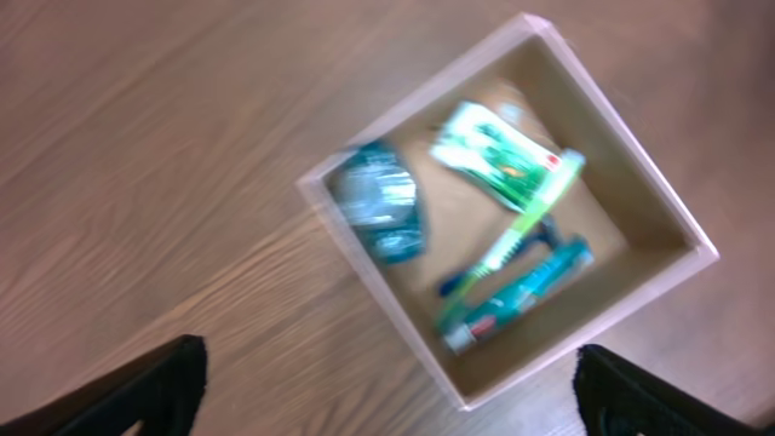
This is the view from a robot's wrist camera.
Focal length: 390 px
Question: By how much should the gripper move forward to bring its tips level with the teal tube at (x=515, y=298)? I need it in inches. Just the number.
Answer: 7.7

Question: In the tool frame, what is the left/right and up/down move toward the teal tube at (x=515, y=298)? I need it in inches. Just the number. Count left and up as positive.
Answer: -4.2, -5.2

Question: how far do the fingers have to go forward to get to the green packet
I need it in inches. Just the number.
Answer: 9.7

